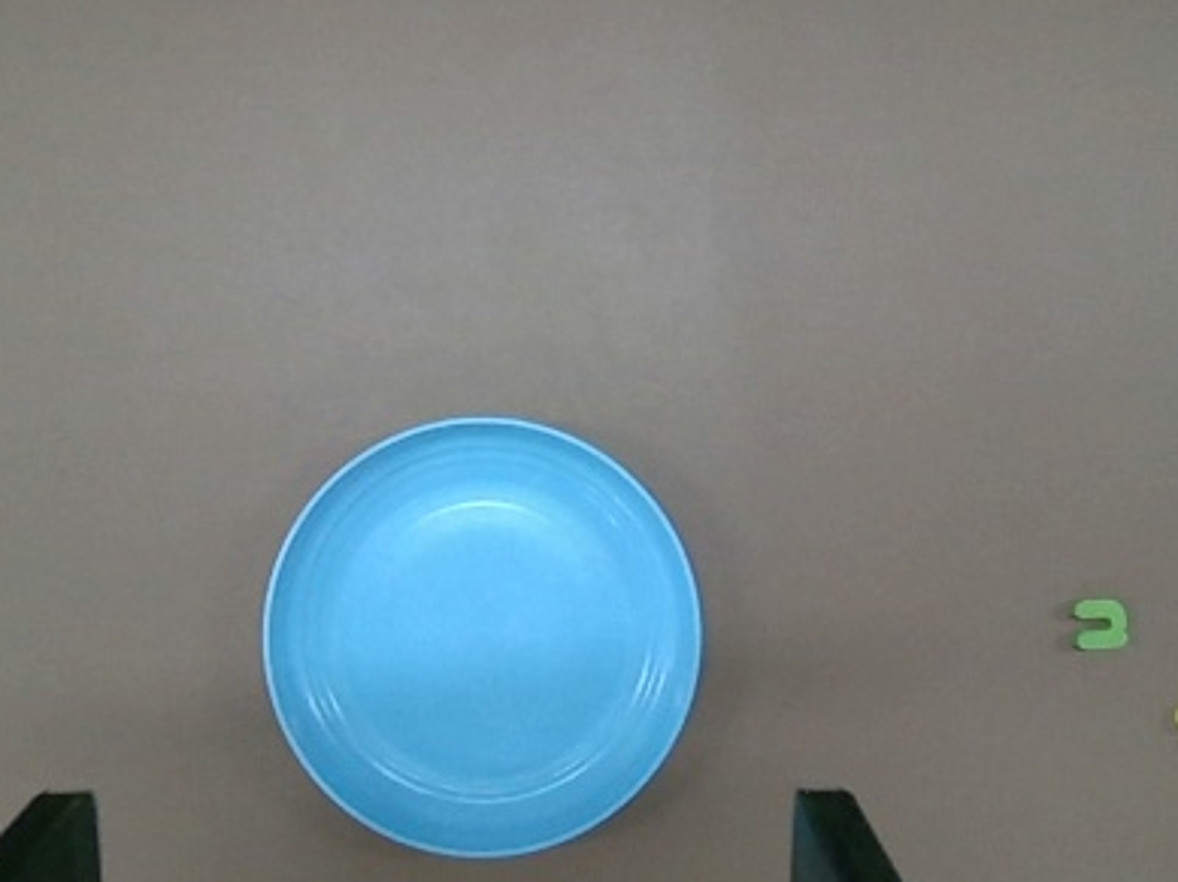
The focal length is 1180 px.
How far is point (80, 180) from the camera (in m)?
0.569
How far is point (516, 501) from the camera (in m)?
0.554
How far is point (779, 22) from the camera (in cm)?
57.7
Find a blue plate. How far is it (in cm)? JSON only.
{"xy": [486, 622], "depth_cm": 55.0}
